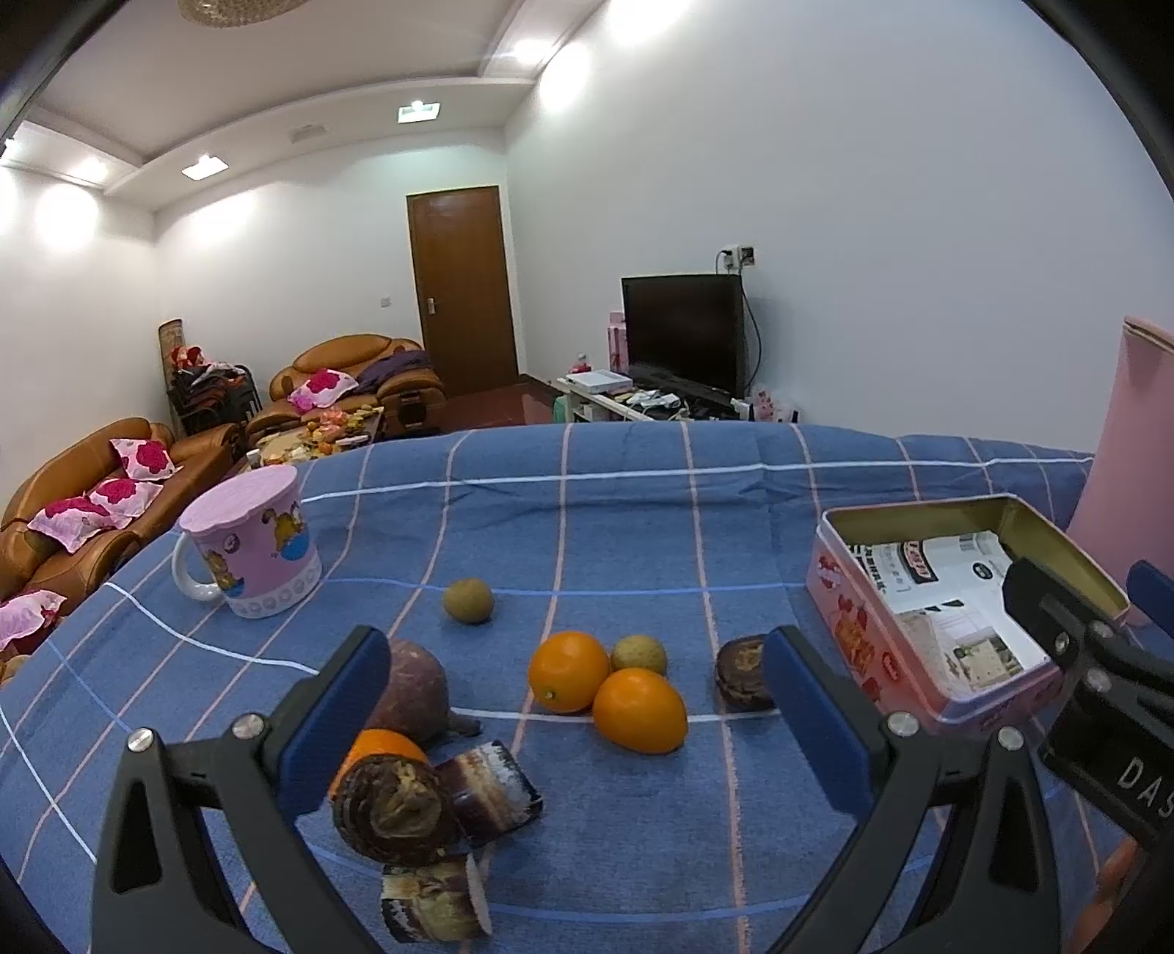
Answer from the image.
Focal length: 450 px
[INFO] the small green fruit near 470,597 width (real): 3.0 cm
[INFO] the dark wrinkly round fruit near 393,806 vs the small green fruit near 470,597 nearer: the dark wrinkly round fruit
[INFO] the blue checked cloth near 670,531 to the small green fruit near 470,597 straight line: 13.6 cm
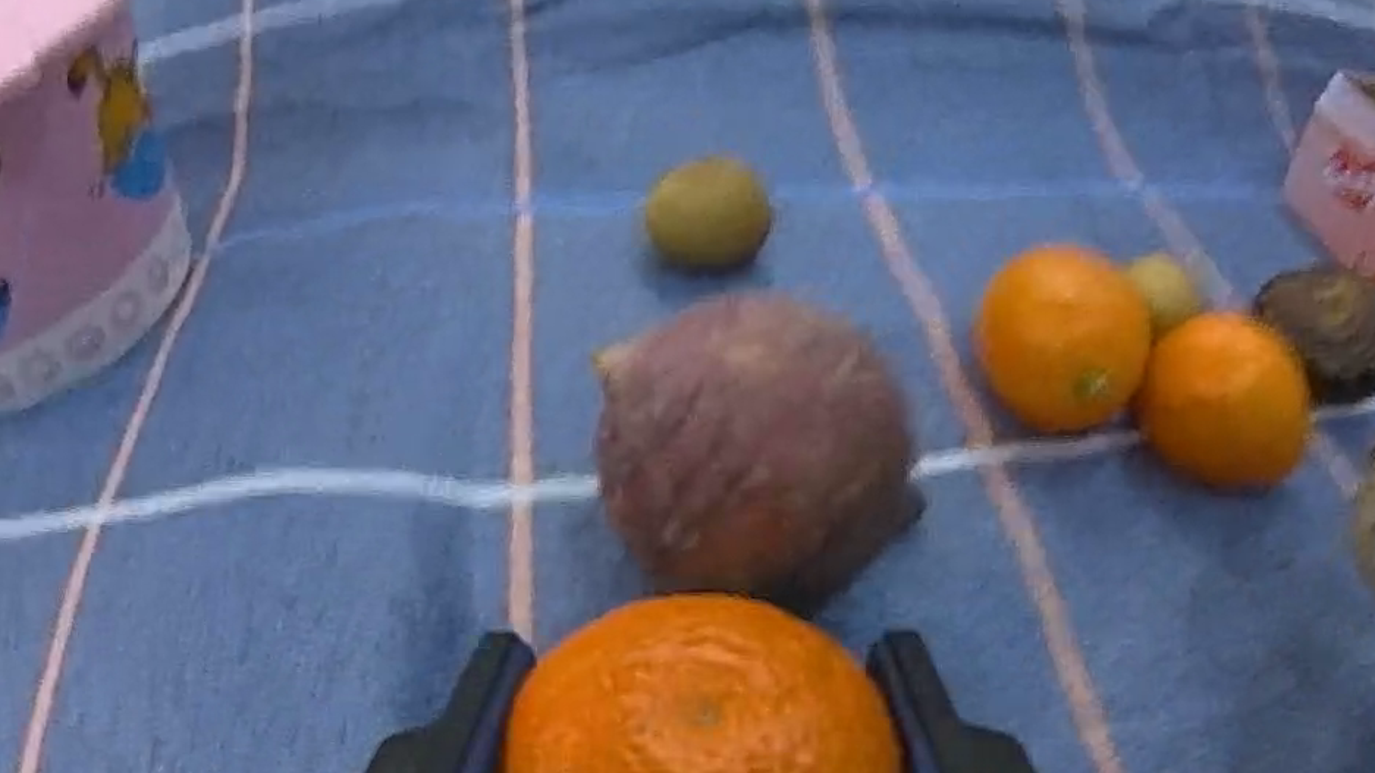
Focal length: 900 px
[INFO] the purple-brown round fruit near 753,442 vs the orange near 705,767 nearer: the orange
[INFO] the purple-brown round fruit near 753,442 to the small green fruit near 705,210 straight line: 9.4 cm
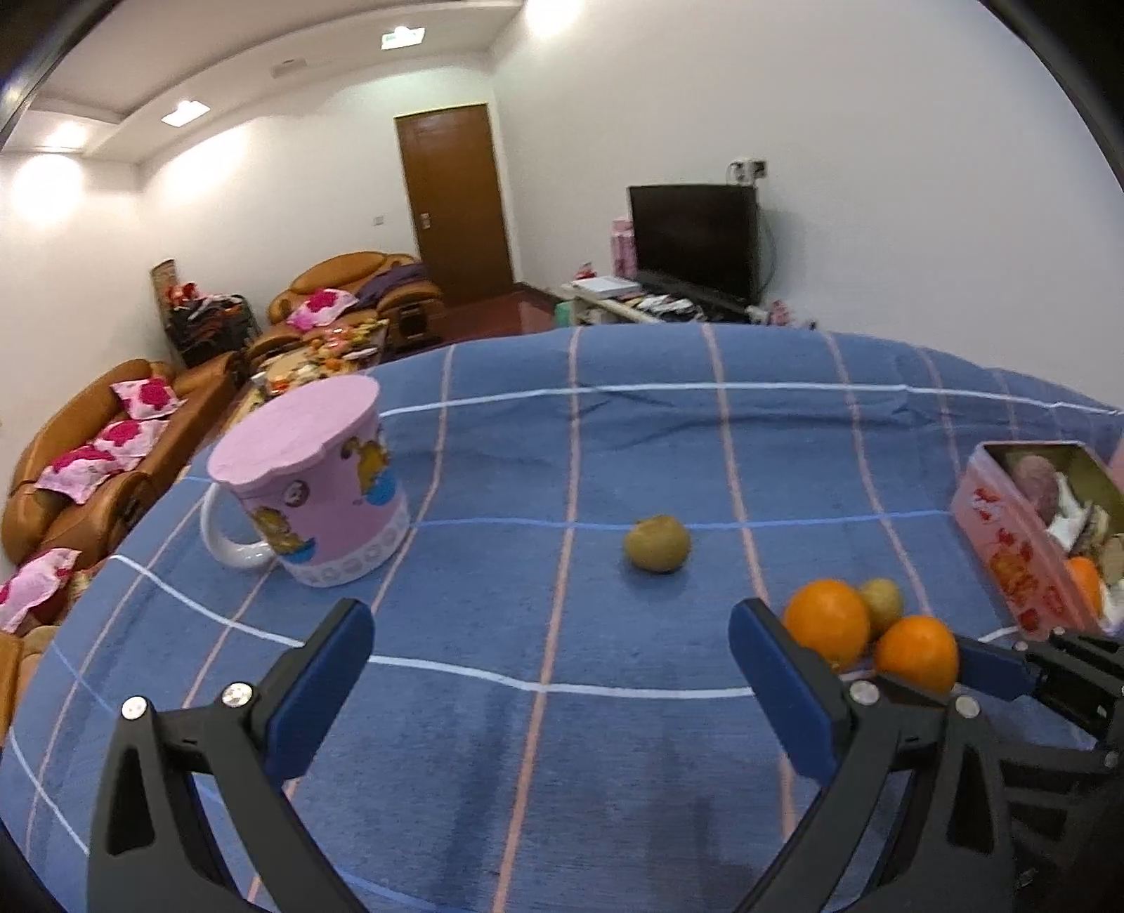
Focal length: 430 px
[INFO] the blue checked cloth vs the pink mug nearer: the blue checked cloth
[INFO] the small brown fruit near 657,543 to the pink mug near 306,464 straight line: 15.4 cm
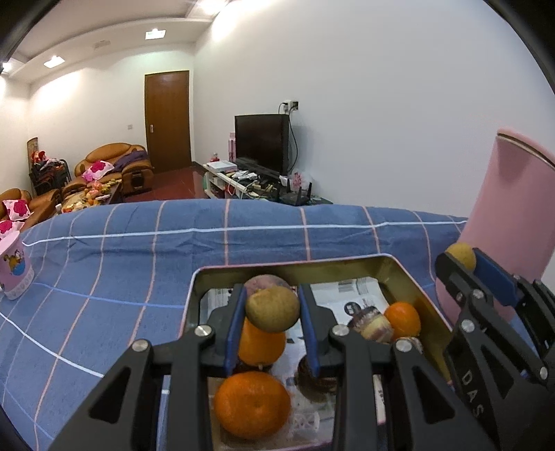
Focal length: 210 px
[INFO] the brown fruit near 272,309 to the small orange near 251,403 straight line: 5.9 cm
